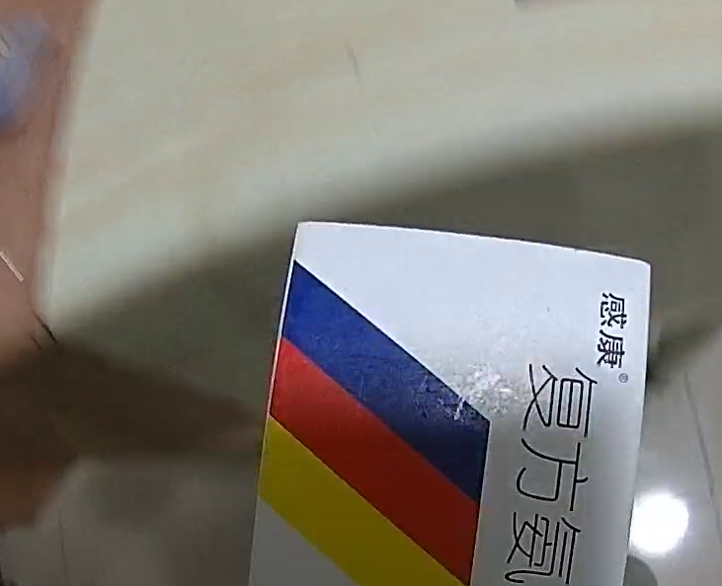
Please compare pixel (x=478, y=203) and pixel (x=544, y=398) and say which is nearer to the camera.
pixel (x=544, y=398)
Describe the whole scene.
A white box with blue, red and yellow diagonal stripes and black Chinese characters extends up from the bottom of the view. Behind it are a blurry pale surface with a curved edge and a shadowed, glossy floor. A bright reflection shows on the floor at the lower right.
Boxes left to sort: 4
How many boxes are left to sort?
There are 4 boxes left to sort.
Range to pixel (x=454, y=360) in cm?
10.6
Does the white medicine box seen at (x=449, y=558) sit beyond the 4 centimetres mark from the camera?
Yes.
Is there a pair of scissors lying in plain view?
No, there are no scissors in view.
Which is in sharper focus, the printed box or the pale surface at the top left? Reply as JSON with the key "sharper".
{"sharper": "printed box"}
